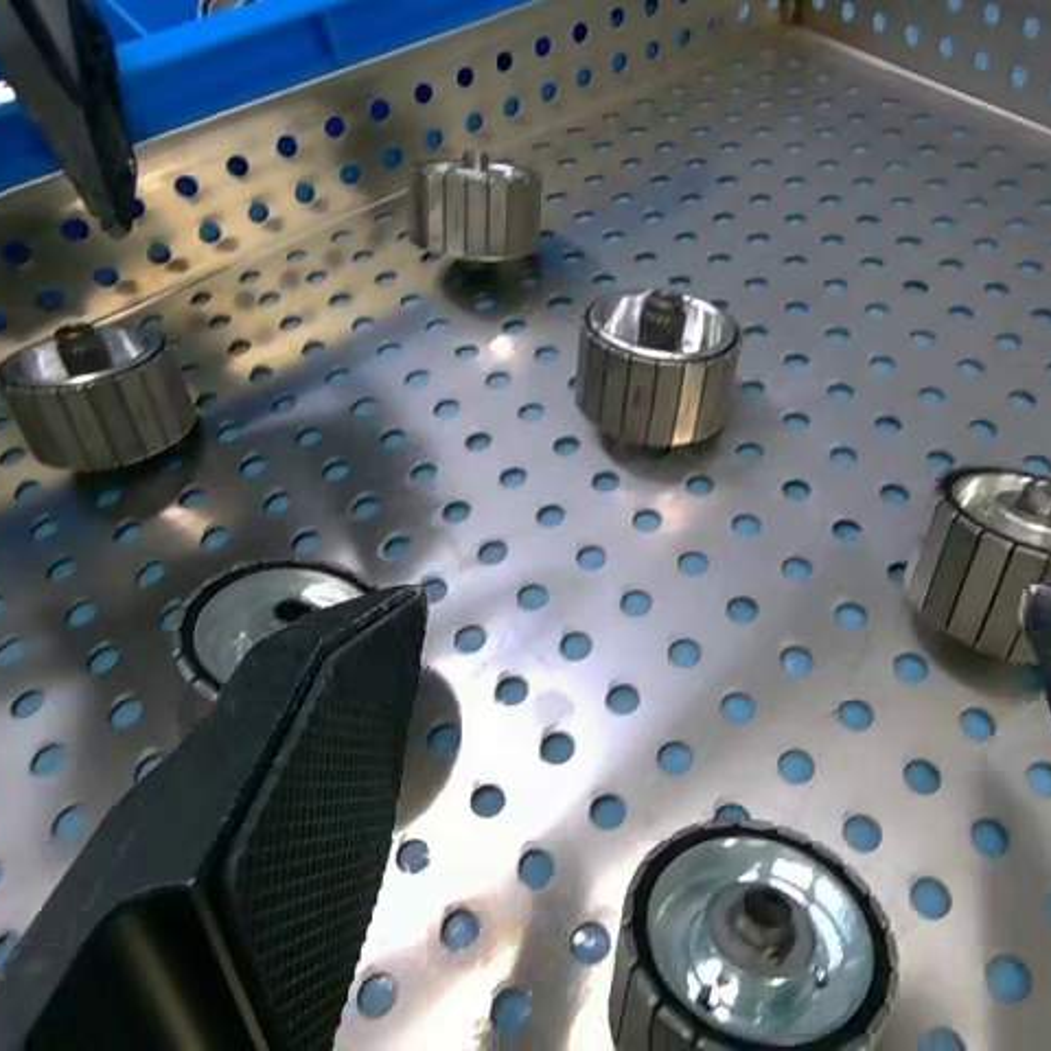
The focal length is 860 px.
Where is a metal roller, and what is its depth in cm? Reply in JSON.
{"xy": [1010, 530], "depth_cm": 14.7}
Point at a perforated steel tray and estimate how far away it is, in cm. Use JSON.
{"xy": [673, 640], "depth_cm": 16.8}
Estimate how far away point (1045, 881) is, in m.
0.13
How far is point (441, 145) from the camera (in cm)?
28.4
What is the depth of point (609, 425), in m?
0.19
